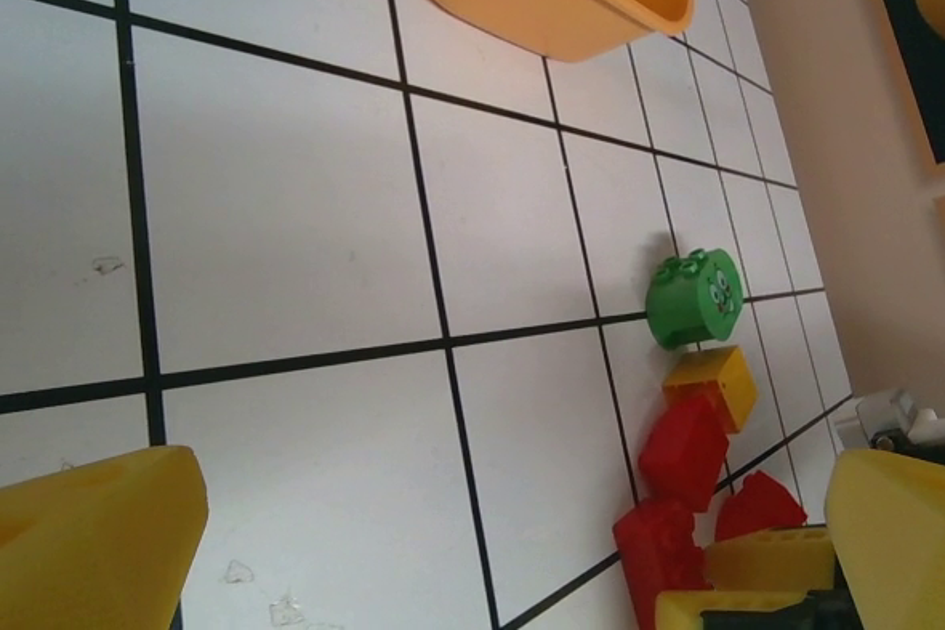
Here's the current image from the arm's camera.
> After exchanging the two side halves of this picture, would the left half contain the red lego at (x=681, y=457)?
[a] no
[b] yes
b
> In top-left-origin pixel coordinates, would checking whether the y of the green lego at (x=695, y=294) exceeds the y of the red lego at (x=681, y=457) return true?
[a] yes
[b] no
b
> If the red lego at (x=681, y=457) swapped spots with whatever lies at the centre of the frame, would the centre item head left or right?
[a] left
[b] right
b
